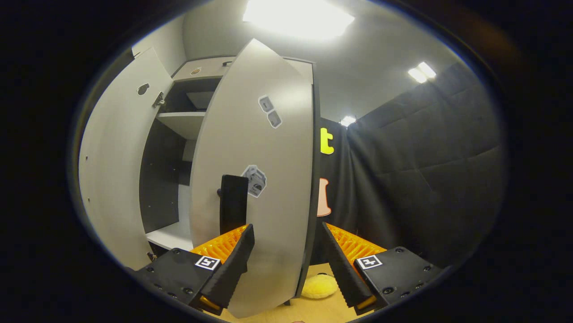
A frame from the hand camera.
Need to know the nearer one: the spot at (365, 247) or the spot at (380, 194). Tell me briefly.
The spot at (365, 247).

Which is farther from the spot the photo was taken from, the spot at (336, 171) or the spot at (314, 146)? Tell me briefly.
Probably the spot at (336, 171).

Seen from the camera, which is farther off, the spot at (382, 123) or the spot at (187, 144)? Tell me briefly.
The spot at (382, 123).

